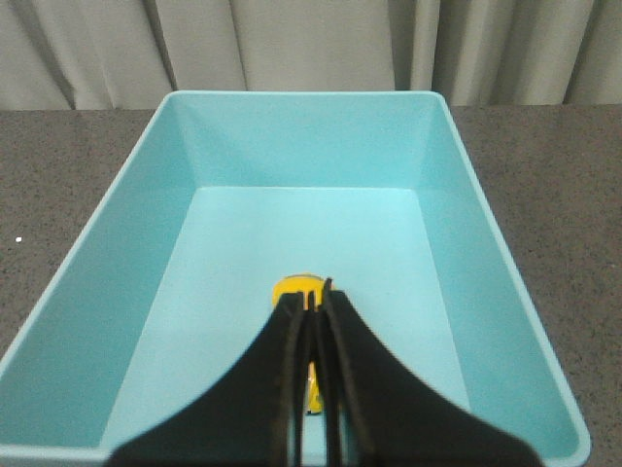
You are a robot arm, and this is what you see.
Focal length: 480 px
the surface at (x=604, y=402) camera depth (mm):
297
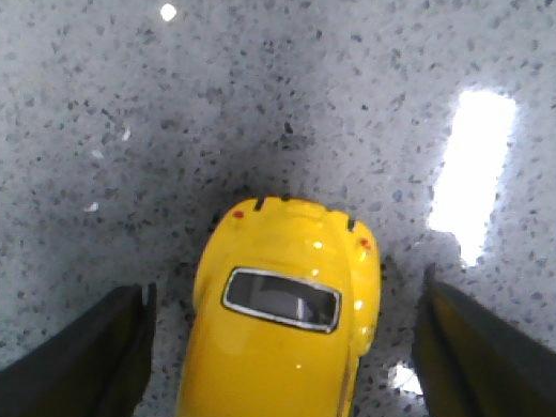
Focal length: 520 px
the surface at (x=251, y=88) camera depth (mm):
147
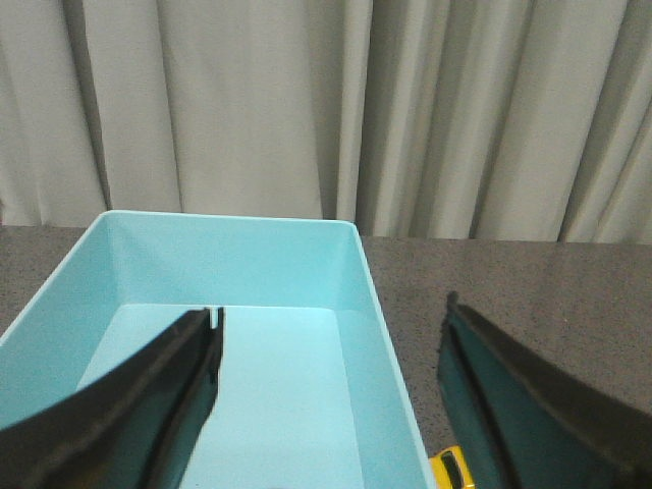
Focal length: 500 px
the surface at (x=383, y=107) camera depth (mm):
658
